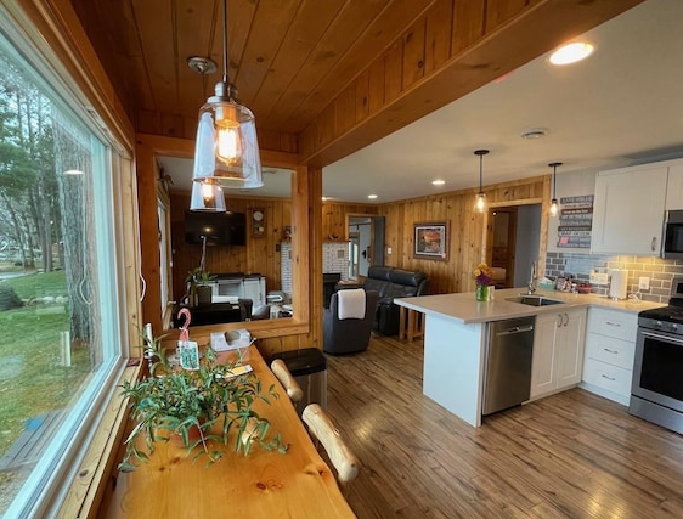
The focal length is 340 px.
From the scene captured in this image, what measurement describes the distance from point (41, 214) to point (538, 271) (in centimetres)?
493

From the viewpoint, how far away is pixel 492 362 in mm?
2748

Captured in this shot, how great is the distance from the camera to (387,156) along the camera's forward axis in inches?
135

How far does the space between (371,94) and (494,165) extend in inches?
107

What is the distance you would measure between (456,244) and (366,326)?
2.39m

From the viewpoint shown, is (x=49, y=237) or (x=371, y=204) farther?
(x=371, y=204)

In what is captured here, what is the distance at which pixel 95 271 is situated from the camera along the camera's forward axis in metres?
1.61

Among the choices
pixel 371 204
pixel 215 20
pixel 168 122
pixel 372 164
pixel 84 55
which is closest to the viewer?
pixel 84 55

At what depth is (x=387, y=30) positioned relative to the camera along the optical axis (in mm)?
1343

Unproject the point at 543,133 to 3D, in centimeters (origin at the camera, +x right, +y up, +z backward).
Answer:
(157, 98, -266)

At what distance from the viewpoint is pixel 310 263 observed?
2.74 metres

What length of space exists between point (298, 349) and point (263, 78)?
194 centimetres

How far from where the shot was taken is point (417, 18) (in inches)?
49.3

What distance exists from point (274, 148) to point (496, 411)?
2.87 m

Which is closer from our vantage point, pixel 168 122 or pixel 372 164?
pixel 168 122

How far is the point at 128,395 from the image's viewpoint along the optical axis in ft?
3.74

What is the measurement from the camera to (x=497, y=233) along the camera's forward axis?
719 cm

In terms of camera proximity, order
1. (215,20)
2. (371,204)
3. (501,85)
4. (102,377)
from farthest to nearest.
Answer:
(371,204) → (501,85) → (102,377) → (215,20)

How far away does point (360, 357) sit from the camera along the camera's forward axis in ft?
14.2

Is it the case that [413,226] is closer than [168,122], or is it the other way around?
[168,122]

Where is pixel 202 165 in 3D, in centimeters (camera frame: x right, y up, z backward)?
(-44, 29, -106)

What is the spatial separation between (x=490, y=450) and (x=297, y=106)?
2.71 meters

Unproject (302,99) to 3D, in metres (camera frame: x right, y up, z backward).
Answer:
(-0.23, 0.94, -1.98)
